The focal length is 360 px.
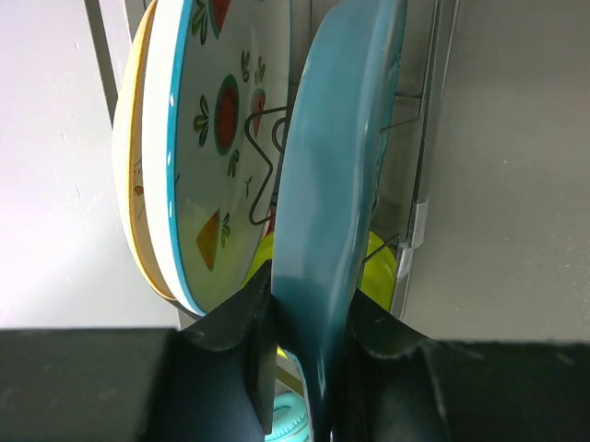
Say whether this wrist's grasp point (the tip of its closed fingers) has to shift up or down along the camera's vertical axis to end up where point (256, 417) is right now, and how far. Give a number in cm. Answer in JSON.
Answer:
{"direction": "down", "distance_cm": 1.8}

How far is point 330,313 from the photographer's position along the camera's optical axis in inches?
3.49

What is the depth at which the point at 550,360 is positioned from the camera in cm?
3.2

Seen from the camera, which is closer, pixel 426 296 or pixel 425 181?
pixel 425 181

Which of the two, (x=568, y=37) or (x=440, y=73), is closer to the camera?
(x=568, y=37)

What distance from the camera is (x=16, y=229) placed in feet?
1.316

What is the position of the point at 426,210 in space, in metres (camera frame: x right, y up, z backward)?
(0.093, 0.008, -0.265)

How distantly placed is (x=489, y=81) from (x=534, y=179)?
0.212 ft

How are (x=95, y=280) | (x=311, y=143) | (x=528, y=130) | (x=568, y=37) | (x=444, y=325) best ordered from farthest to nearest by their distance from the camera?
(x=95, y=280)
(x=444, y=325)
(x=528, y=130)
(x=568, y=37)
(x=311, y=143)

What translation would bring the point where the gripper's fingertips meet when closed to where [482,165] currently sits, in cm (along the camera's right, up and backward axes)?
(11.7, 5.5, -8.1)

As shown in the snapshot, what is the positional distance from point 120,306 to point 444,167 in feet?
1.616

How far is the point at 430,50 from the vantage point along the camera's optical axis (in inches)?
8.80

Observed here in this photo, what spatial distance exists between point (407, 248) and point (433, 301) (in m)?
0.049

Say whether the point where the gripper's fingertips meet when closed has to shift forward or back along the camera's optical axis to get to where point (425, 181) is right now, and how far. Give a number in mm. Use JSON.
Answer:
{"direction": "forward", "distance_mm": 109}

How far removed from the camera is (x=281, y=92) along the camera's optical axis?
265mm

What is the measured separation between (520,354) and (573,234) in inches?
9.03

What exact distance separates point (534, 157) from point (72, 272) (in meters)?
0.513

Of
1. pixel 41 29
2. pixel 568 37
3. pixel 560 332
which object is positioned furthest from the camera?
pixel 41 29

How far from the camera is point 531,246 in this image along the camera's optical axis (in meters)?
0.228

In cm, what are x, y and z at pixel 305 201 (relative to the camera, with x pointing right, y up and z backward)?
(0.1, 0.5, -9.2)

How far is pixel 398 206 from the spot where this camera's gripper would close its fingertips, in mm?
152

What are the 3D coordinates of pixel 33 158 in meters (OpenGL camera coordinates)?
(-0.295, 0.070, -0.395)

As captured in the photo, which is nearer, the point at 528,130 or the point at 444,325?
the point at 528,130

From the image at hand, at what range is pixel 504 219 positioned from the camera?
0.233m

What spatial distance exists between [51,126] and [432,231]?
16.34 inches

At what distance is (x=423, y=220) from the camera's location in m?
0.269

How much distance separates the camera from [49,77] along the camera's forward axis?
38.4cm
